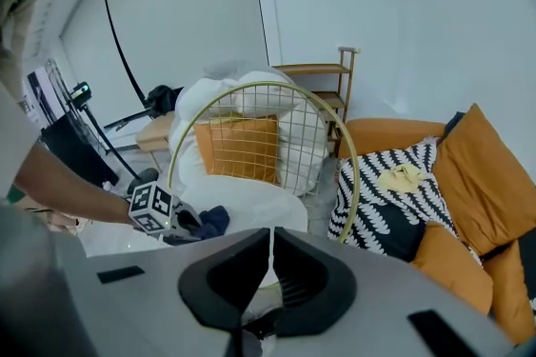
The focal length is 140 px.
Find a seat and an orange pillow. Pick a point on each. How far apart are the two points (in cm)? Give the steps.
Seat: at (255, 212), depth ~ 40.0 cm
Orange pillow: at (239, 148), depth ~ 66.9 cm
Offset across the image ~ 23.4 cm
Depth offset = 66.9 - 40.0 = 26.9 cm
Straight-line distance = sqrt(offset across the image**2 + depth offset**2) = sqrt(23.4**2 + 26.9**2) = 35.7 cm
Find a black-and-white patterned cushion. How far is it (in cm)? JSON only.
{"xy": [389, 193], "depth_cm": 45.4}
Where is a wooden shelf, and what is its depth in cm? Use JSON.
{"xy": [330, 99], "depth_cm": 95.5}
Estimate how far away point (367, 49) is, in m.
0.795
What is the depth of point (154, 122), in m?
1.173
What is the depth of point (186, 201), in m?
0.413
